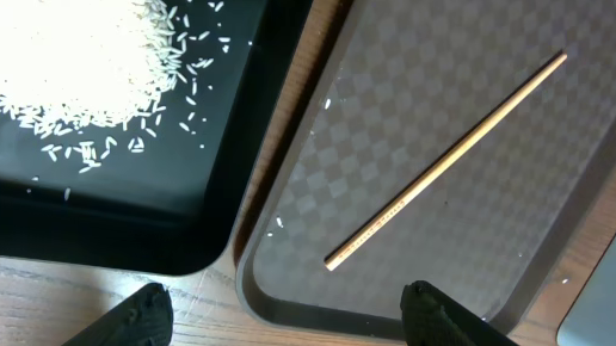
gripper advance needed to reach the black tray at column 143, row 220 (centimetres) = 12.2
the black tray at column 143, row 220 left/right from fingers (centimetres) = 8.3 to the left
